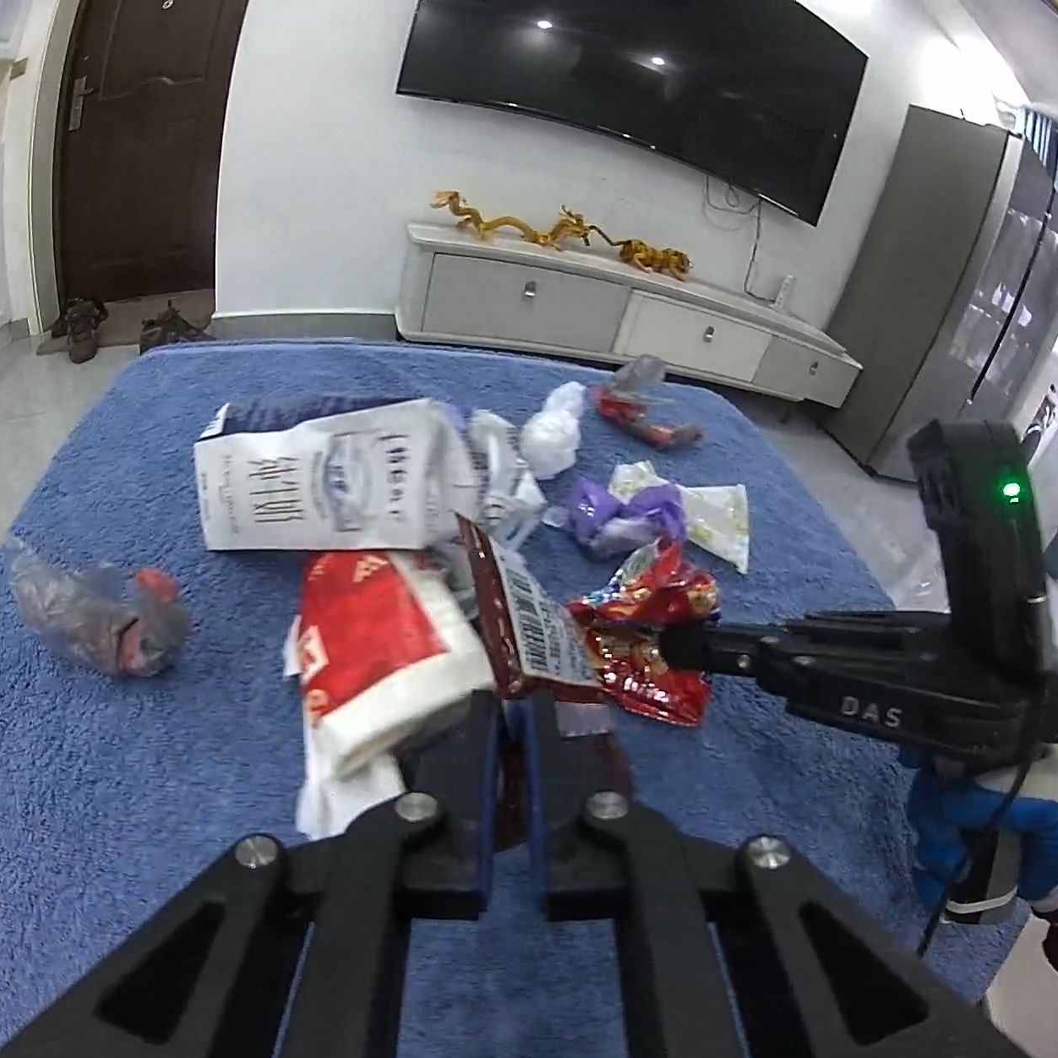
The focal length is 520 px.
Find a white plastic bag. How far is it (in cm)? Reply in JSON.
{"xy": [550, 440], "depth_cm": 31.0}
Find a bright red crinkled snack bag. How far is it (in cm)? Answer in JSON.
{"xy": [653, 589], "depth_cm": 19.7}
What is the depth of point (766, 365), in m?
1.63
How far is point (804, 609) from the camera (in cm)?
29.5
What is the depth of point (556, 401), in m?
0.33
